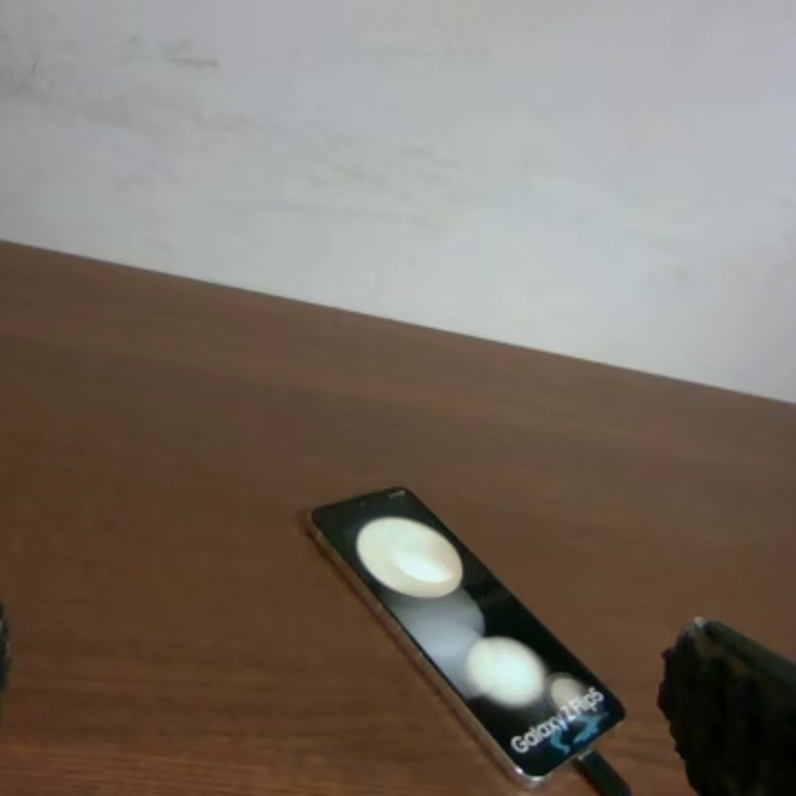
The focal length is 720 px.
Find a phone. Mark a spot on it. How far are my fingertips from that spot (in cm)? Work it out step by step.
Where the fingertips would meet: at (343, 653), depth ≈ 9.5 cm
Phone: at (522, 693), depth ≈ 30.8 cm
Forward = object depth - fingertip depth = 30.8 - 9.5 = 21.3 cm
Right of the fingertips ≈ 7.5 cm
Down from the fingertips ≈ 9.3 cm
Total distance = √(forward² + right² + down²) = √(21.3² + 7.5² + 9.3²) = 24.4 cm
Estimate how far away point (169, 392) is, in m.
0.45
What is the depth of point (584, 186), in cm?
59.3
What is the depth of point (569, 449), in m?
0.52
